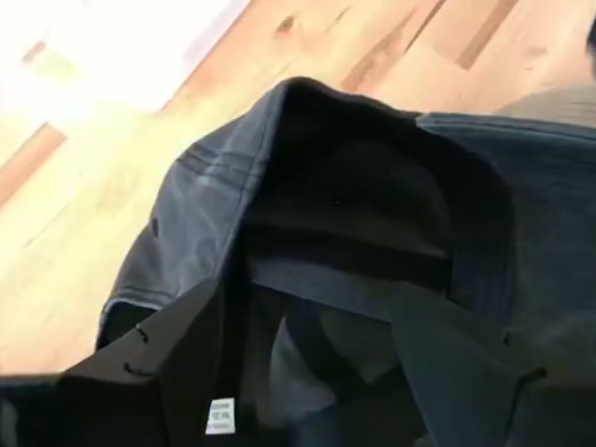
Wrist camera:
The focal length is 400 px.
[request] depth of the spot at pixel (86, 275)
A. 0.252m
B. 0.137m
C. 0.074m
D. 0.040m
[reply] A
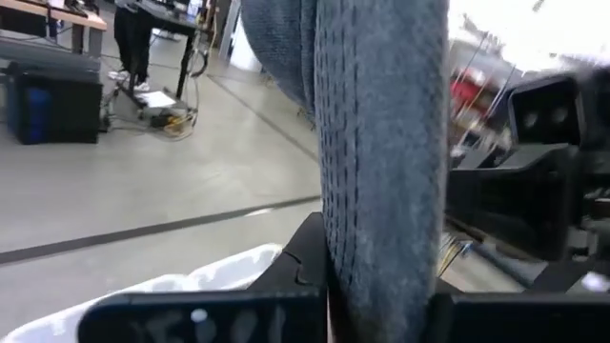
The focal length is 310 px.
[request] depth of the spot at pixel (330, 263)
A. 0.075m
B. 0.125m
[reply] A
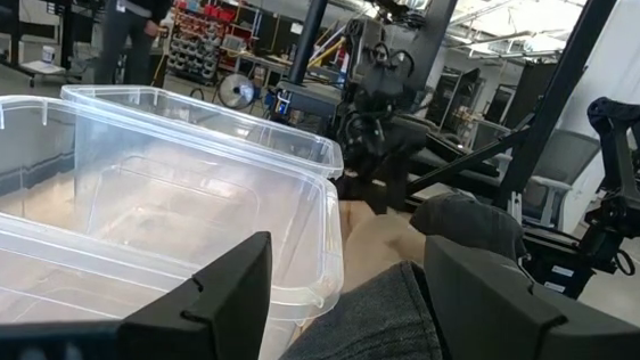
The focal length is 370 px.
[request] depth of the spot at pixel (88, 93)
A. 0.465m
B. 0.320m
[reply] B
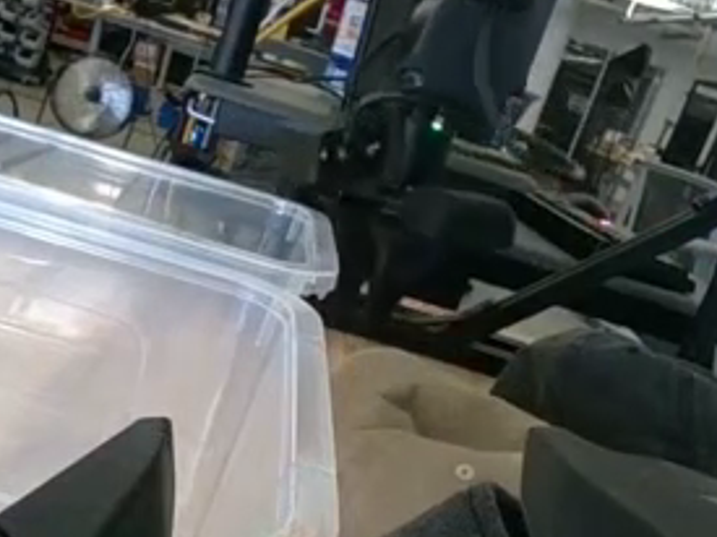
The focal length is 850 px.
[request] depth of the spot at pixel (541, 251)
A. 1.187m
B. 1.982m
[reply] A
